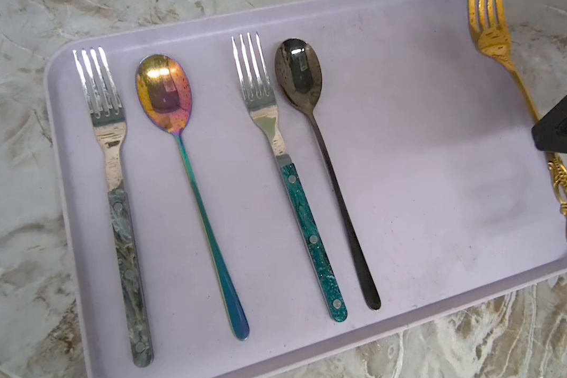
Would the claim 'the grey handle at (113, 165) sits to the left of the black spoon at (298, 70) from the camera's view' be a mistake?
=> no
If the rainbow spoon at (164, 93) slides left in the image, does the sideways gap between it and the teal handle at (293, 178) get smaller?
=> no
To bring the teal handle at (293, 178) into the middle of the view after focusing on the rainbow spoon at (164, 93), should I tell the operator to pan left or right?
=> right
